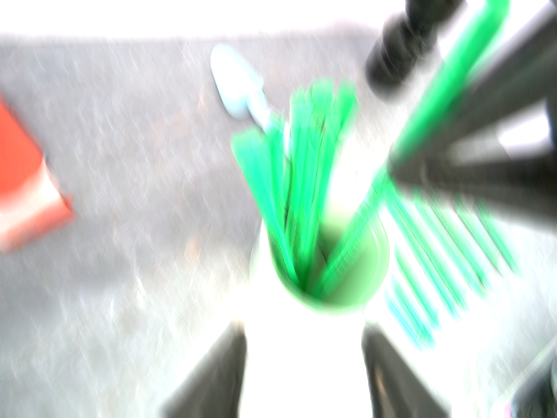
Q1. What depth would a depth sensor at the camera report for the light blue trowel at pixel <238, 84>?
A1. 15.8 inches

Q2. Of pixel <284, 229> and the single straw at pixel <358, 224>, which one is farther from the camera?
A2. pixel <284, 229>

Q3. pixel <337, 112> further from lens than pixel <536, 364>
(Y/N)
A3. N

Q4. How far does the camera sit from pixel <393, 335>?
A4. 12.2 inches

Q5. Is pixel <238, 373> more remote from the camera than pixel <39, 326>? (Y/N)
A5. N

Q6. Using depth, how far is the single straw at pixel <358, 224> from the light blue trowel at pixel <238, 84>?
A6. 13.9 inches

